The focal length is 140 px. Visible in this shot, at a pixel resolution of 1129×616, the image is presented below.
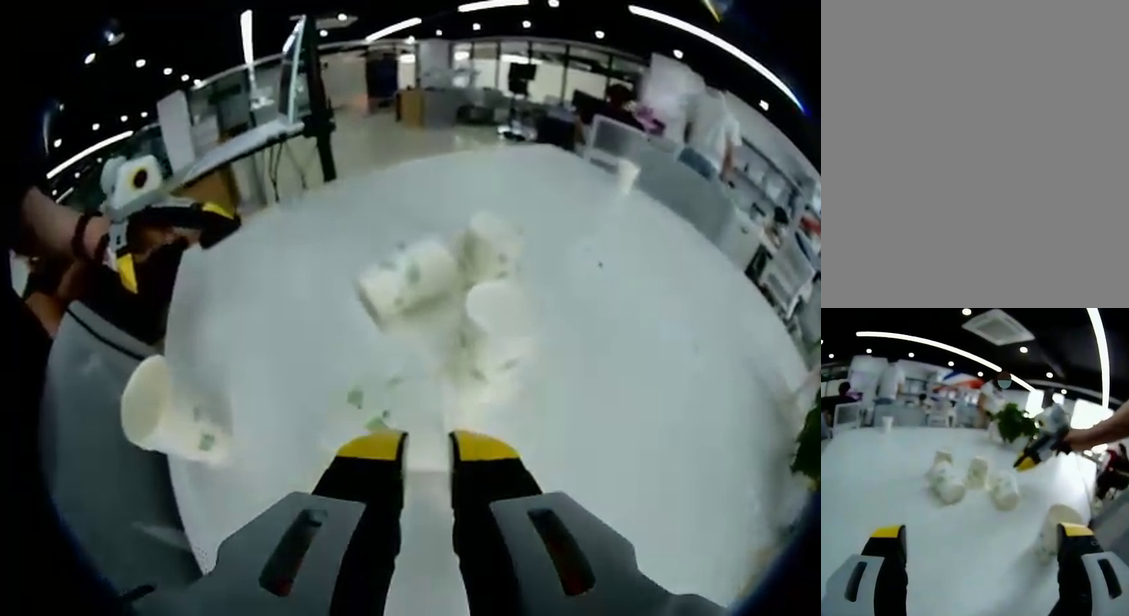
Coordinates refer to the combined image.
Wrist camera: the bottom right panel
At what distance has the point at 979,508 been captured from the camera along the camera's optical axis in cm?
31.8

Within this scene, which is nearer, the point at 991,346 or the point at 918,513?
the point at 918,513

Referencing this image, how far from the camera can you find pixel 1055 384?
3729mm

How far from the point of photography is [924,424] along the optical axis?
1.171 meters

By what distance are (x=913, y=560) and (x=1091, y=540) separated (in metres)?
0.221

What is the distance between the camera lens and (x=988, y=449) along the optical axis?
0.828m

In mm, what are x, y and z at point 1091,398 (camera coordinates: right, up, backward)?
(4077, 2272, -3431)

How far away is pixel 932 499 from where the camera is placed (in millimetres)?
315

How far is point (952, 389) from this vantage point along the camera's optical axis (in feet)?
16.003

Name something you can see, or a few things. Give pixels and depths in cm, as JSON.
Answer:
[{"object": "broad white worktop", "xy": [882, 474], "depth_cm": 35.3}, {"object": "lone cup", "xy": [1052, 528], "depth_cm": 16.5}]

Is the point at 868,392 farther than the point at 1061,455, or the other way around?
the point at 868,392

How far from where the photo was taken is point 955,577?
154 mm

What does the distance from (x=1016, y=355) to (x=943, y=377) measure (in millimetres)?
2754

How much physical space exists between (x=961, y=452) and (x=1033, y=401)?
5.371m

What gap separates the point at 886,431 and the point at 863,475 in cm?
57.8

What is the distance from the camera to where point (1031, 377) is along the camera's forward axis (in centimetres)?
423.0

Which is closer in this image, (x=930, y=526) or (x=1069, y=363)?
(x=930, y=526)

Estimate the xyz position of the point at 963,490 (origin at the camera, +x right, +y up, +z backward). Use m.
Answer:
(-0.026, -0.063, -0.317)
